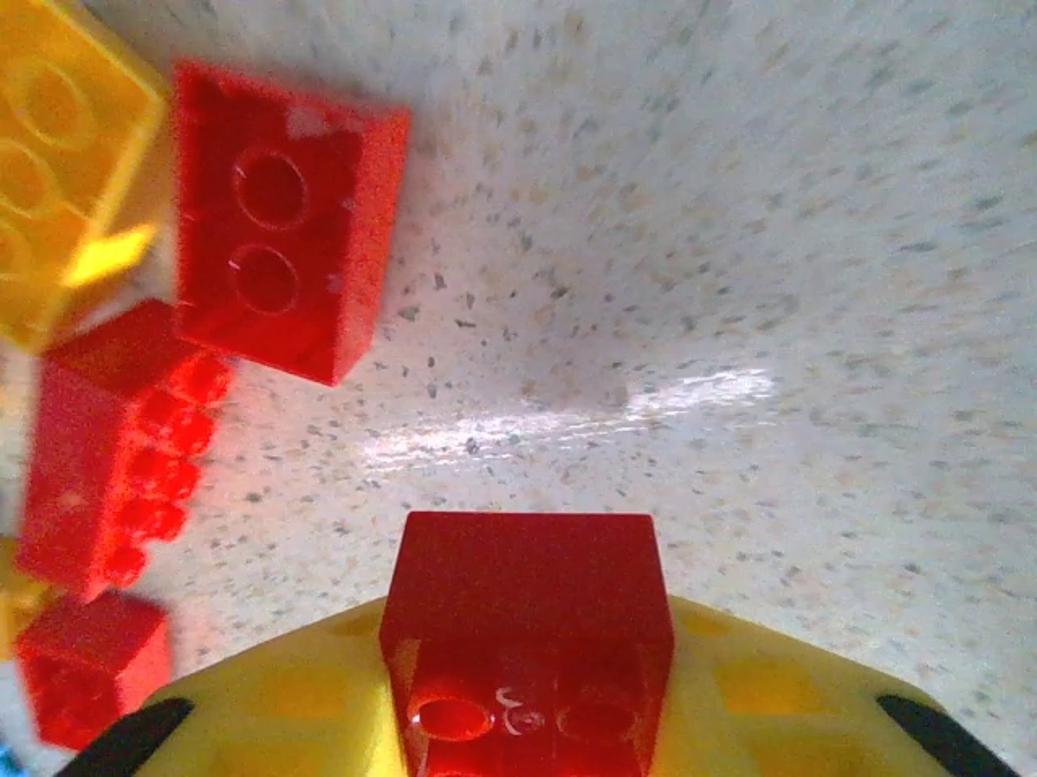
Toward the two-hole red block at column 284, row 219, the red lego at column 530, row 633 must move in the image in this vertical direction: up.
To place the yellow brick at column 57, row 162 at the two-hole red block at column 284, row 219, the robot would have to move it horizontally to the right in the image.
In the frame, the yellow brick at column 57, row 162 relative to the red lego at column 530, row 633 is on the left.
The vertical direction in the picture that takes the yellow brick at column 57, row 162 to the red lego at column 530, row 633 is down.
